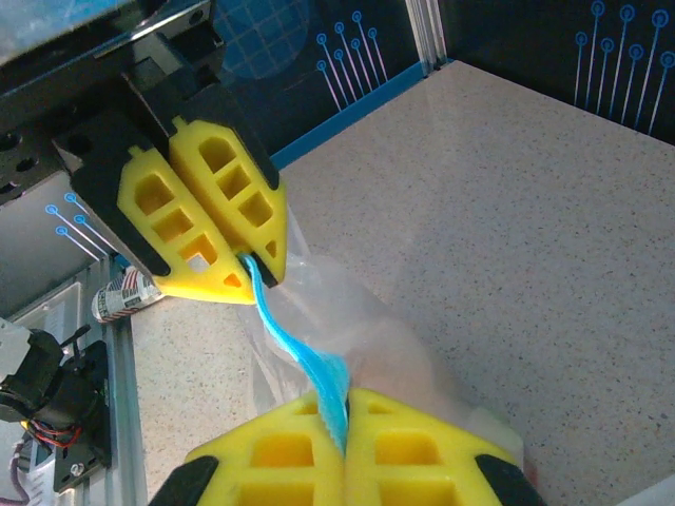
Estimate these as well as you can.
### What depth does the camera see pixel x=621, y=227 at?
Approximately 0.427 meters

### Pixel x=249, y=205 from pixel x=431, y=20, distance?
Approximately 0.750 meters

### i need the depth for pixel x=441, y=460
Approximately 0.064 meters

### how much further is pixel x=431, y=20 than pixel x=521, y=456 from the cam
Approximately 0.408 meters

